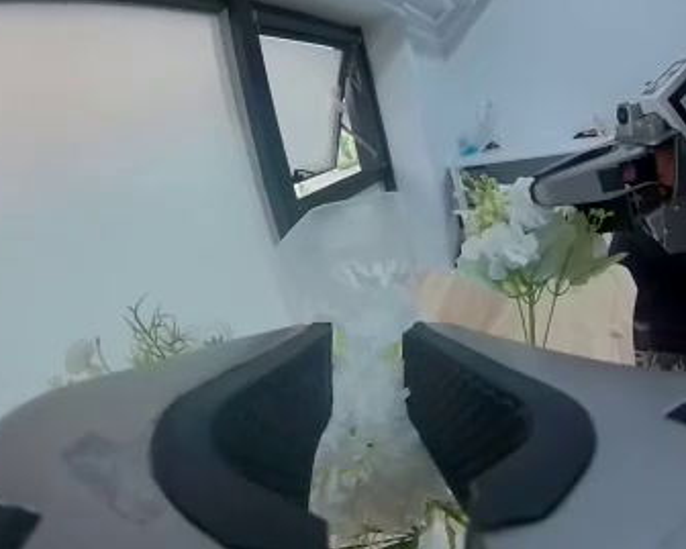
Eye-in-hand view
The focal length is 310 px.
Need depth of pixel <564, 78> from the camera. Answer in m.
1.672 m.

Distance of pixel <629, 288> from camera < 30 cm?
No.

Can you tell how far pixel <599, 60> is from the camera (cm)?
147.1 cm.

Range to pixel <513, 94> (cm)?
191.6 cm.

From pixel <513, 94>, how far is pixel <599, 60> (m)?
0.747 m.

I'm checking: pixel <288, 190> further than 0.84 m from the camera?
Yes.

